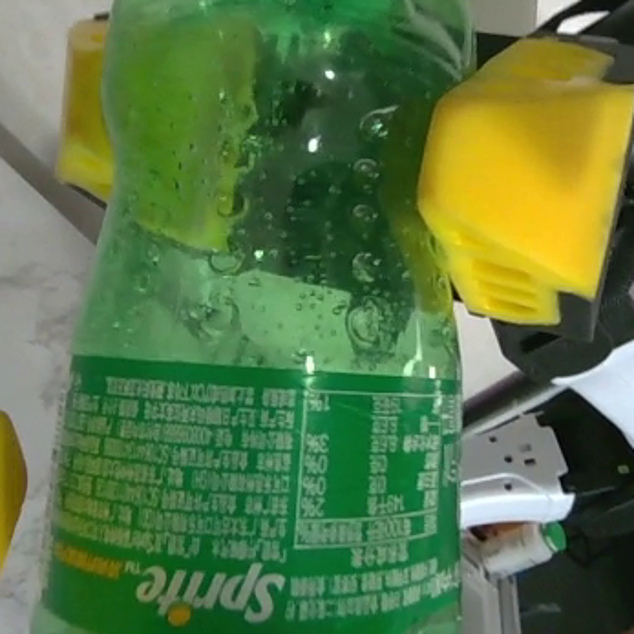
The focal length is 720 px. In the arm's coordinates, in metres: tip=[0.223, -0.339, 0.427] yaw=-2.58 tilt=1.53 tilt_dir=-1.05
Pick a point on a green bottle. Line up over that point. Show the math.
Green bottle: at (253, 507)
Going straight down, the gripper lands at: (370, 451)
Offset right in the picture ≈ -0.012 m
Offset up in the picture ≈ -0.011 m
Picture right, in the arm's axes = (cos(yaw), sin(yaw)) = (cos(-2.58), sin(-2.58)) = (-0.846, -0.533)
Picture up, in the arm's axes = (-sin(yaw), cos(yaw)) = (0.533, -0.846)
Move = offset right * picture right + offset up * picture up = -0.012 * (-0.846, -0.533) + (-0.011) * (0.533, -0.846) = (0.004, 0.016) m
New position = tip + move = (0.223, -0.339) + (0.004, 0.016) = (0.227, -0.323) m
Distance to move = sqrt(0.004^2 + 0.016^2) = 0.016 m
Already lined up (within 0.02 m)? 0.016 < 0.02, so yes
